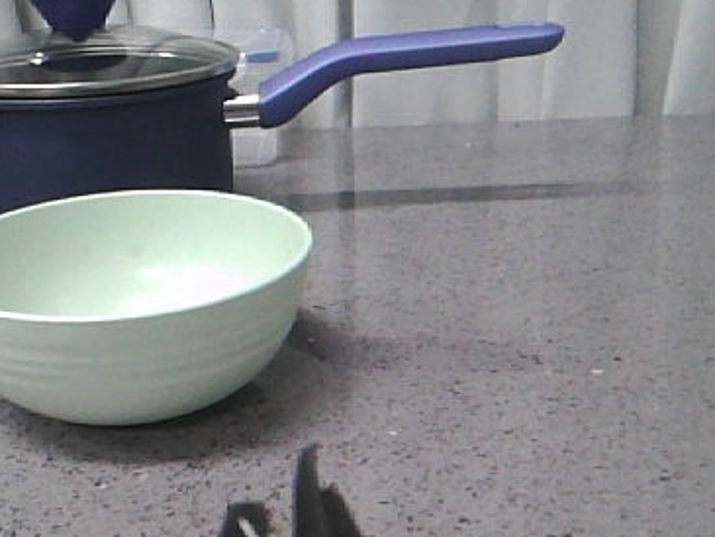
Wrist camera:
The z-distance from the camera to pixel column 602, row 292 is 415 millimetres.
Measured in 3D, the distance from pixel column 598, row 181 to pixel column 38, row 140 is 322 millimetres.
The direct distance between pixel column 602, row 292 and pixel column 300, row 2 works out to 392 millimetres.
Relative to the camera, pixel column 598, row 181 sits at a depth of 581 millimetres.
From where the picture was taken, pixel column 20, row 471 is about 297 millimetres away.
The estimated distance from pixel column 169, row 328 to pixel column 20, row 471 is 74 millimetres.
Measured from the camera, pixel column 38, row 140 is 435 millimetres away.
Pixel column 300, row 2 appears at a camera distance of 716 millimetres.
